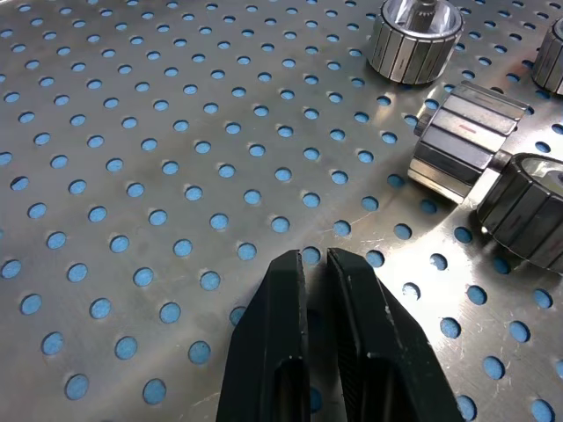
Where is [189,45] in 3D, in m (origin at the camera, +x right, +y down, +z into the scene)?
(-0.046, -0.084, 0.170)

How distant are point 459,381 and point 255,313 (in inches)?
2.66

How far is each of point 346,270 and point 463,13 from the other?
182 mm

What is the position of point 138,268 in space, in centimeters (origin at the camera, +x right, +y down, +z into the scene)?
(-4.7, 1.8, 11.2)

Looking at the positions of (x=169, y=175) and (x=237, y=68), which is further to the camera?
(x=237, y=68)

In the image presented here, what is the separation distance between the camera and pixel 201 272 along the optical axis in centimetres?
11.2

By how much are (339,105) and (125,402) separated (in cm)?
13.5

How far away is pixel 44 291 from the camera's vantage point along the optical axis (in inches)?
4.25

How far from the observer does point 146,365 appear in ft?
0.321

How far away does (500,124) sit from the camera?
0.101 m

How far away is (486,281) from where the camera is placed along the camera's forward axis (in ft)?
0.373

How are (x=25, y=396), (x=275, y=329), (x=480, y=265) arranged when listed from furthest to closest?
(x=480, y=265) → (x=25, y=396) → (x=275, y=329)

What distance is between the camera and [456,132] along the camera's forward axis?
0.344 ft

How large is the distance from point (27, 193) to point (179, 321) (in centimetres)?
7.8

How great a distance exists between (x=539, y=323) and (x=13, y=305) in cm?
16.4

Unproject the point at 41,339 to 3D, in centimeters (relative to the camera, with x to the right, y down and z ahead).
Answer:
(-7.0, 3.7, 10.0)

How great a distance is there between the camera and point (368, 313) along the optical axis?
0.070 meters

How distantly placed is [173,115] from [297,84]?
2.25 inches

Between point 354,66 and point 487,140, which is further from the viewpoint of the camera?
point 354,66

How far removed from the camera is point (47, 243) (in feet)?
0.381

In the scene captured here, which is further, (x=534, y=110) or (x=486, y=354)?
(x=534, y=110)

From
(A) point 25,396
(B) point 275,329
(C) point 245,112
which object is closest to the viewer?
(B) point 275,329

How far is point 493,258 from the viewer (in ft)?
0.386
